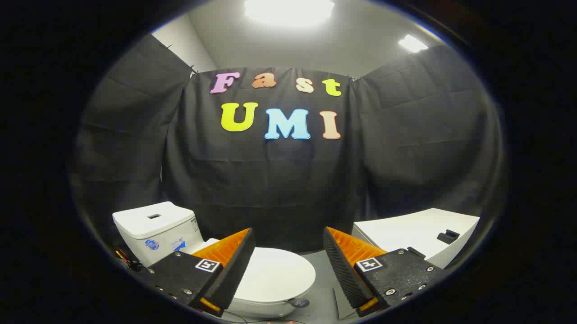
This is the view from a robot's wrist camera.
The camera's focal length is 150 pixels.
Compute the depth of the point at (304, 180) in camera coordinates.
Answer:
Somewhere near 44.4 inches.
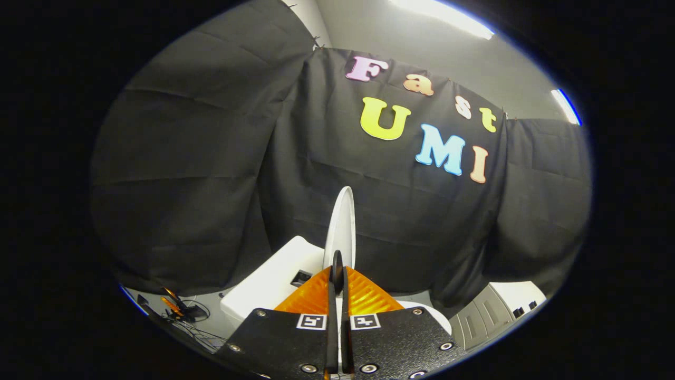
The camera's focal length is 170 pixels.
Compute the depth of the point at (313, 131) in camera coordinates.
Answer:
Somewhere near 39.4 inches.
